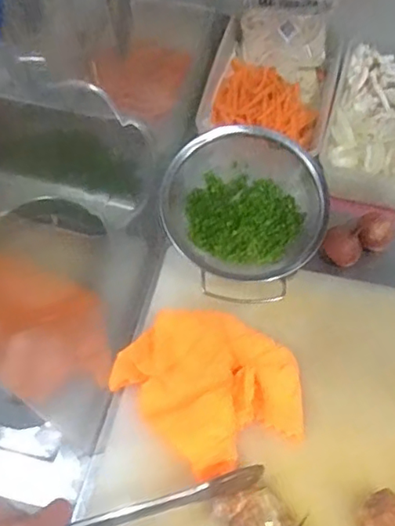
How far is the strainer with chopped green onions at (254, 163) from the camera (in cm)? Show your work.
Opposite edges: (243, 124), (243, 303)
Real size ≈ 21.2 cm
Size in the image = 303 − 124 = 179 px
Focal length ≈ 580 px
Depth = focal length × real size / size in the image = 580 × 21.2 / 179 = 68.7 cm
